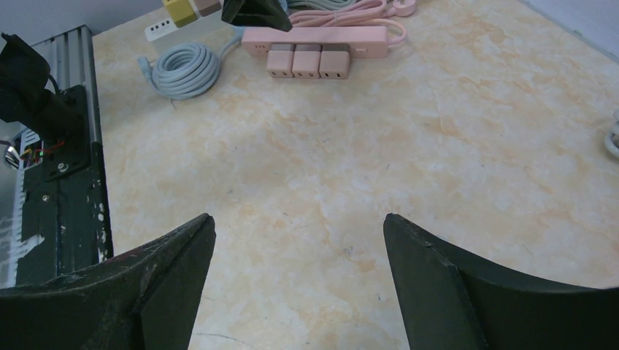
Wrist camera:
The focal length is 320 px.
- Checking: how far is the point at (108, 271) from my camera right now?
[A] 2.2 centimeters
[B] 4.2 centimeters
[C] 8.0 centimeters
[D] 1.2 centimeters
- [C] 8.0 centimeters
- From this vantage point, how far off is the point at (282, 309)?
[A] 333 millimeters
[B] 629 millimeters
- [A] 333 millimeters
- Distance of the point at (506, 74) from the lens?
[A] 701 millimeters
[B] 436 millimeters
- [B] 436 millimeters
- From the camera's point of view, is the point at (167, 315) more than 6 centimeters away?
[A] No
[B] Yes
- [B] Yes
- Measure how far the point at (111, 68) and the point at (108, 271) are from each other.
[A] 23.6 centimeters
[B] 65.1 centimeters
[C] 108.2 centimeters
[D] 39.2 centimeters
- [B] 65.1 centimeters
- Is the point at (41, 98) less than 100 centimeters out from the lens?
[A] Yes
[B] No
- [A] Yes
